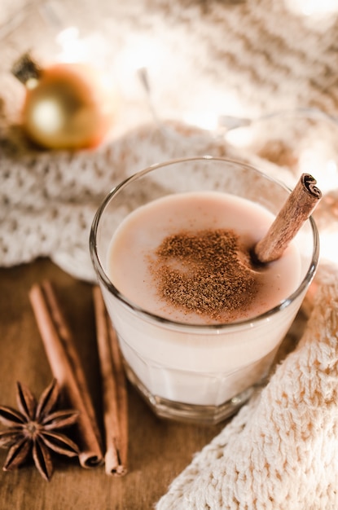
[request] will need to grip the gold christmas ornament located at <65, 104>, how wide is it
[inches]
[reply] Approx. 2.1 in.
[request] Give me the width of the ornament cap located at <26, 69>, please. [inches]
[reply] Approx. 0.5 in.
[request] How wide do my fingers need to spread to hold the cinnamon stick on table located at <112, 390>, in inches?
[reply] Approx. 0.4 in.
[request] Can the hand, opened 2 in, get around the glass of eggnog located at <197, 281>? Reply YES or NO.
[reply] NO.
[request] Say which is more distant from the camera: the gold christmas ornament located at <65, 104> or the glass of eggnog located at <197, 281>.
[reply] The gold christmas ornament.
